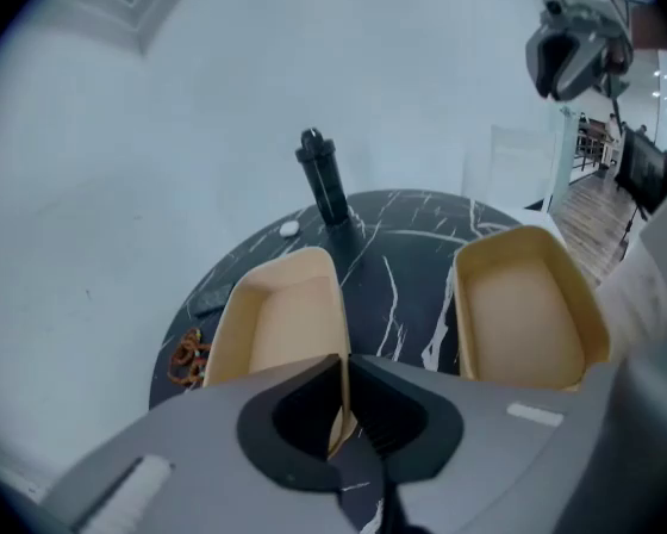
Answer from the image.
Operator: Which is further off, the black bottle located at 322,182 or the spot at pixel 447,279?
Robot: The black bottle located at 322,182 is further.
